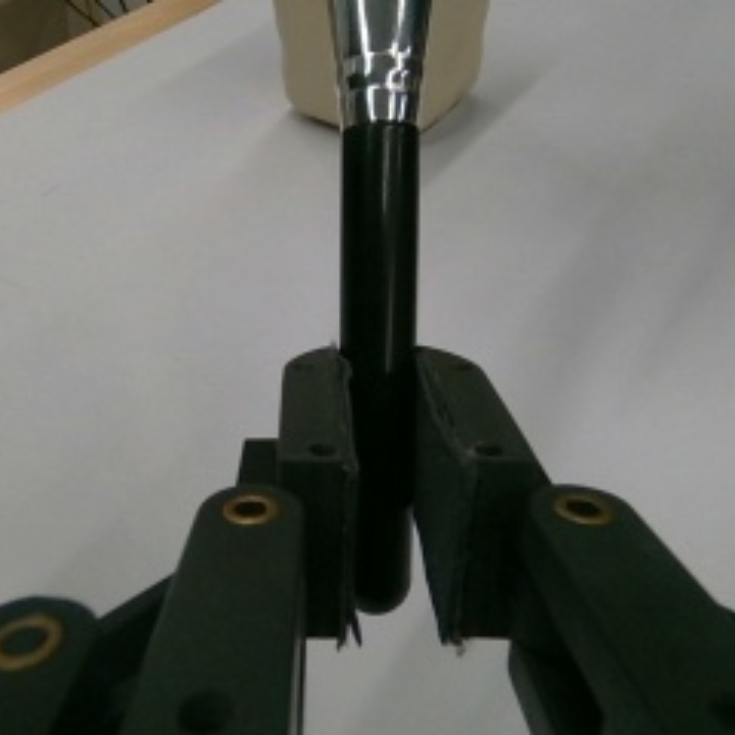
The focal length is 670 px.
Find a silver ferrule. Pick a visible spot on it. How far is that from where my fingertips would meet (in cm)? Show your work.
Where the fingertips would meet: at (366, 411), depth ≈ 11.4 cm
Silver ferrule: at (365, 71), depth ≈ 8.6 cm
Forward = object depth - fingertip depth = 8.6 - 11.4 = -2.8 cm
Right of the fingertips ≈ -0.2 cm
Down from the fingertips ≈ -4.6 cm
Distance = √(forward² + right² + down²) = √((-2.8)² + (-0.2)² + (-4.6)²) = 5.4 cm
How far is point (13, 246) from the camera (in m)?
0.287
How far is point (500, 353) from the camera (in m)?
0.224
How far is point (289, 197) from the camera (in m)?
0.296
